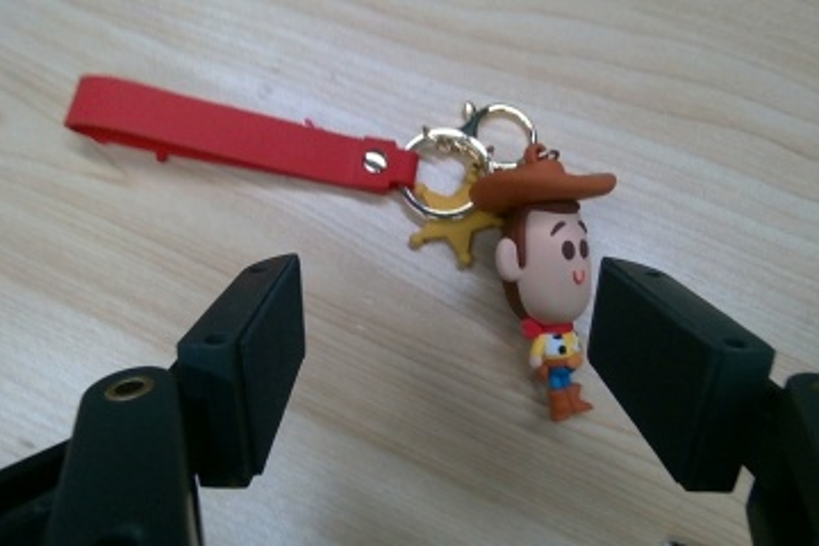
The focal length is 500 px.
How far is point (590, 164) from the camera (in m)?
0.164
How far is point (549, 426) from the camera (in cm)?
14.3
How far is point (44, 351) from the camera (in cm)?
14.2
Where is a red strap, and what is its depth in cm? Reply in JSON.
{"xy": [123, 112], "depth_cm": 14.8}
